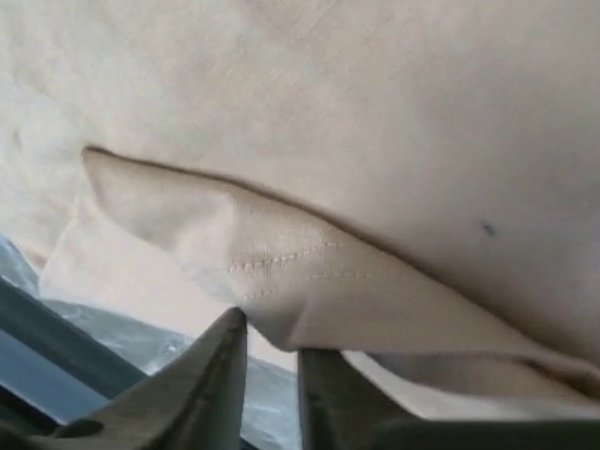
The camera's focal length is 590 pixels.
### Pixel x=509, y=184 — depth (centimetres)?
Roughly 9.5 cm.

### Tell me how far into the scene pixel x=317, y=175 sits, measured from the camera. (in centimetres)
About 11.7 cm from the camera.

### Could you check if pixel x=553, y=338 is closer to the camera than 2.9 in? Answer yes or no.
No.

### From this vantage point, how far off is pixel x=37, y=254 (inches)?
Maybe 9.7 in.

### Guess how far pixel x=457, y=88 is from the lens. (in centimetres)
Roughly 8.7 cm.

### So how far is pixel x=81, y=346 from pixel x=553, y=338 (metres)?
Looks like 0.281 m.

